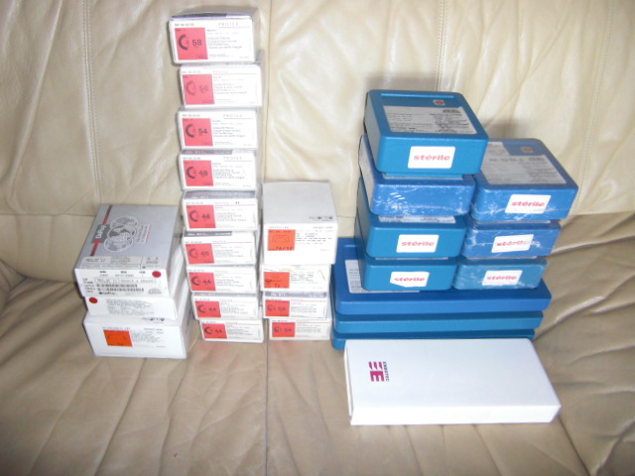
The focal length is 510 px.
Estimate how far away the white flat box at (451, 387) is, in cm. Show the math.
Edge pixels: (345, 383), (549, 380)
Actual size ≈ 29.5 cm
Size in pixels = √((549 − 345)² + (383 − 380)²) = 204 px
Depth = focal length × actual size / size in pixels = 510 × 29.5 / 204 = 73.8 cm
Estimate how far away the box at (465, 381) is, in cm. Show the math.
Edge pixels: (345, 383), (549, 380)
Actual size ≈ 29.5 cm
Size in pixels = √((549 − 345)² + (383 − 380)²) = 204 px
Depth = focal length × actual size / size in pixels = 510 × 29.5 / 204 = 73.8 cm
